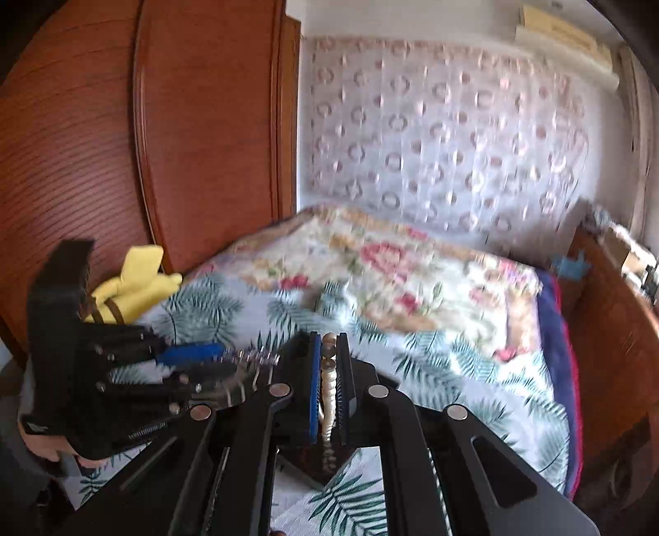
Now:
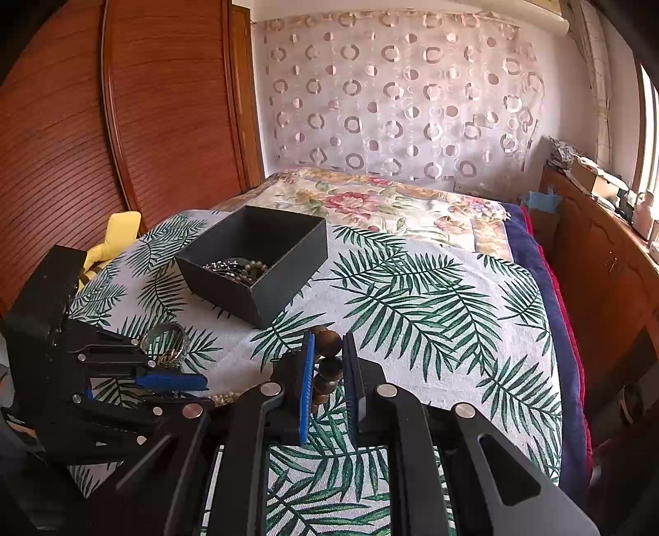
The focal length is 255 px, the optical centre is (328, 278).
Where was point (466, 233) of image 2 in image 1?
[500, 308]
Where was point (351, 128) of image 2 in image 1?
[392, 165]
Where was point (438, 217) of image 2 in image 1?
[474, 286]
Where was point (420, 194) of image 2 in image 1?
[457, 254]
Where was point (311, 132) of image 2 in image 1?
[350, 164]
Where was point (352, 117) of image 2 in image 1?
[394, 154]
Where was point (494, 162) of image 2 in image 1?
[529, 219]
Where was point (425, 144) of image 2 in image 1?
[464, 194]
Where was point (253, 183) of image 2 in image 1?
[285, 213]
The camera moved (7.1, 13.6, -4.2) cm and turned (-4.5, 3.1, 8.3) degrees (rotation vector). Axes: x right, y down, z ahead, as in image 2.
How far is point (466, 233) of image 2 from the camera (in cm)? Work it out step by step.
Same point in image 1: (500, 308)
Lens distortion: too large to triangulate
Depth ≈ 88.7 cm
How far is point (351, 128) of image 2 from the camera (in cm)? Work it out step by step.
Same point in image 1: (392, 165)
Lens distortion: too large to triangulate
Depth ≈ 178.7 cm
